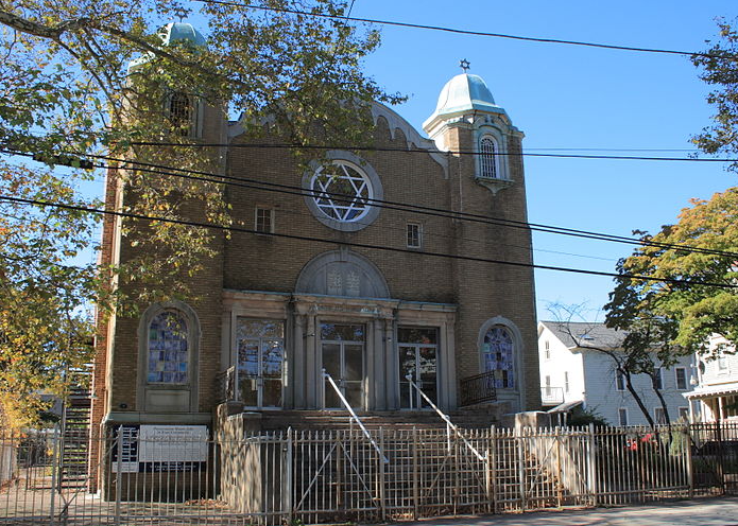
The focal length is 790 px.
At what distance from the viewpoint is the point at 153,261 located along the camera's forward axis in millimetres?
18535

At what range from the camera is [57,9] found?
1559cm

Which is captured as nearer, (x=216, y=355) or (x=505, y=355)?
(x=216, y=355)

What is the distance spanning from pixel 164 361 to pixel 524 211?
12.0 metres

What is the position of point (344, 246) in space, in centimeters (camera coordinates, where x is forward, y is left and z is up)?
(2214, 69, 46)

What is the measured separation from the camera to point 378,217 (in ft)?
75.5

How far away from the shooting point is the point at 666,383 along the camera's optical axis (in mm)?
49596

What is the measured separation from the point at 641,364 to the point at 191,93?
19.9 meters

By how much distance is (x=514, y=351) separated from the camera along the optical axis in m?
23.4

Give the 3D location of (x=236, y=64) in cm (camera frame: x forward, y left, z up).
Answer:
(1577, 265, 397)

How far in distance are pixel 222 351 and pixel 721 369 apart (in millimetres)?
31530

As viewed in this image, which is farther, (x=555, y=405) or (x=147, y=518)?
(x=555, y=405)

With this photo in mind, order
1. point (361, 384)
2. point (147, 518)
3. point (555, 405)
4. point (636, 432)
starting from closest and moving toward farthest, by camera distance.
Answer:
point (147, 518)
point (636, 432)
point (361, 384)
point (555, 405)

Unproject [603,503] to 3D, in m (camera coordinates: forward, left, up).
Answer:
(16.91, -5.01, -5.14)

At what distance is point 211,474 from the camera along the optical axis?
18.4 m

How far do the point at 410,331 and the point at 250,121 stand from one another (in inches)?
350

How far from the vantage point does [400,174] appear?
2376cm

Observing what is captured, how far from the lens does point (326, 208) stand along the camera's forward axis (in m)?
22.6

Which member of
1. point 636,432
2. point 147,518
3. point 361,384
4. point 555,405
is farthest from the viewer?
point 555,405

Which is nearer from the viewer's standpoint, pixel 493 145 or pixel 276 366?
pixel 276 366

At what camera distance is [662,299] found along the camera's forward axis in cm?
2356

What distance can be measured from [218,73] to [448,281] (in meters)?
10.3

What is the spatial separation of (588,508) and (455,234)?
9586 millimetres
